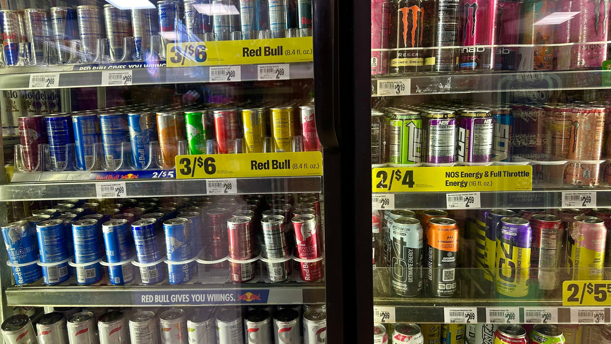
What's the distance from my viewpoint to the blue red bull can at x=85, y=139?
1.002 m
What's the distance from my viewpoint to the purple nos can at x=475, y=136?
0.930 m
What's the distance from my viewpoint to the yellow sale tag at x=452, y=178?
0.921 m
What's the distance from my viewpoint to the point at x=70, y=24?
1.010 m
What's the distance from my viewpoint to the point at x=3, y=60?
1.008 m
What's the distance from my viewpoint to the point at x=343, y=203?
0.806 m
